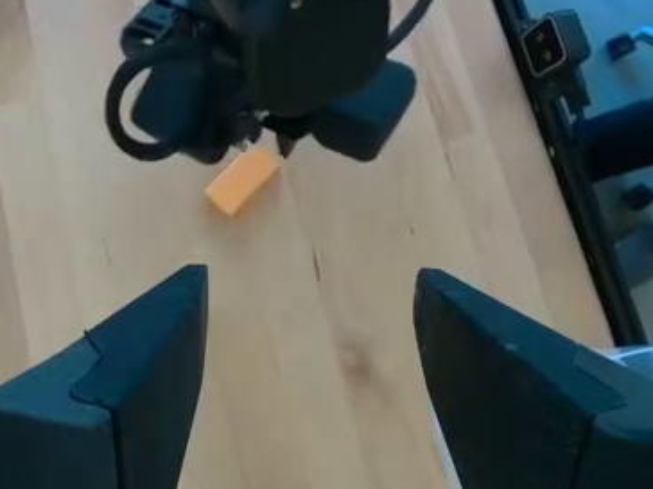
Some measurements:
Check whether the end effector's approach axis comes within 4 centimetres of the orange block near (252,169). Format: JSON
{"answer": false}
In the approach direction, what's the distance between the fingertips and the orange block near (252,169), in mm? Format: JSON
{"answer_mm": 381}
